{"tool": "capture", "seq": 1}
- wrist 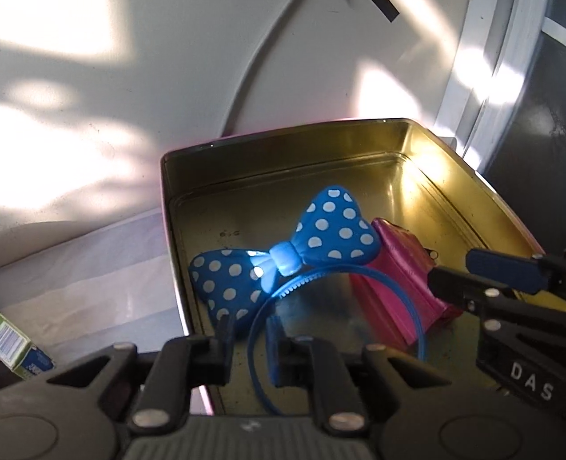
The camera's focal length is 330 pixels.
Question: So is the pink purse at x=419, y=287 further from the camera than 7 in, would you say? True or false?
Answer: True

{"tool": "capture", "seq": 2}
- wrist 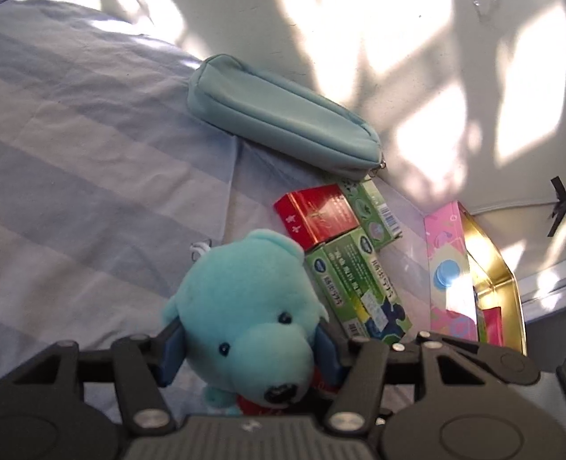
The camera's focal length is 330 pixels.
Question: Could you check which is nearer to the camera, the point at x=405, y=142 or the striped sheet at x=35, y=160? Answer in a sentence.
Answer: Between the point at x=405, y=142 and the striped sheet at x=35, y=160, the one that comes first in depth is the striped sheet at x=35, y=160.

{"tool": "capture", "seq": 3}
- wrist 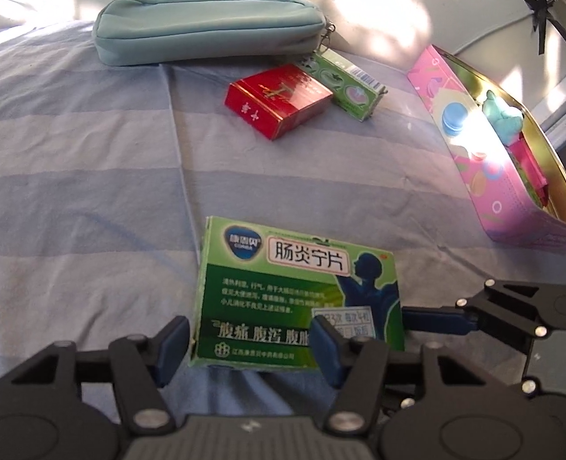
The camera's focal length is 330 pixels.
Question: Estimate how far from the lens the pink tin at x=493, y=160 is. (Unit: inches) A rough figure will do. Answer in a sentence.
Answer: The depth at the pink tin at x=493, y=160 is 13 in.

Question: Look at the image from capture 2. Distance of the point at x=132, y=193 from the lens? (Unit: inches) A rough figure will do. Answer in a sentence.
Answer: Looking through the camera, the point at x=132, y=193 is about 9 in away.

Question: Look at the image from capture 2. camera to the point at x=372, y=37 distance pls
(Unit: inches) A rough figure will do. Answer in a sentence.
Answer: Relative to the camera, the point at x=372, y=37 sits at a depth of 13 in.

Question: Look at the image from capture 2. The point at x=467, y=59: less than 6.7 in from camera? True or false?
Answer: False

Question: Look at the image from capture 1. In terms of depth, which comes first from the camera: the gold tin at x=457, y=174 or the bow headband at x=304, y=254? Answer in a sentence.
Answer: The gold tin at x=457, y=174 and the bow headband at x=304, y=254 differ in depth, and the closer of them is the bow headband.

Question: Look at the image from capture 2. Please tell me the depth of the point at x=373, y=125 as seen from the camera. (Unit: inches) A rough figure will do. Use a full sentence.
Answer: The distance between the camera and the point at x=373, y=125 comes out to 17 in.

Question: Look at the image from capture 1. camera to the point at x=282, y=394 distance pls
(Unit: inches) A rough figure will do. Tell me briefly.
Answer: The point at x=282, y=394 sits 9 in from the camera.

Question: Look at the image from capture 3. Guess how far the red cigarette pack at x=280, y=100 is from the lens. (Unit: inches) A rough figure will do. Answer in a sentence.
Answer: The z-distance from the camera to the red cigarette pack at x=280, y=100 is 10 in.

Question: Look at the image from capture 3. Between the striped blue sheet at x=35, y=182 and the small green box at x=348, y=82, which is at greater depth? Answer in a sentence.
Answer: Of the two, the striped blue sheet at x=35, y=182 and the small green box at x=348, y=82, the farther is the small green box.

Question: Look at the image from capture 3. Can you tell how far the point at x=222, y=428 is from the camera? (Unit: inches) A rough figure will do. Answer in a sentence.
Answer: Looking through the camera, the point at x=222, y=428 is about 2 in away.

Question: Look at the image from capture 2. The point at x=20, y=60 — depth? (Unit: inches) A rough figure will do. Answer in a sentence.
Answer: The estimated depth of the point at x=20, y=60 from the camera is 8 in.

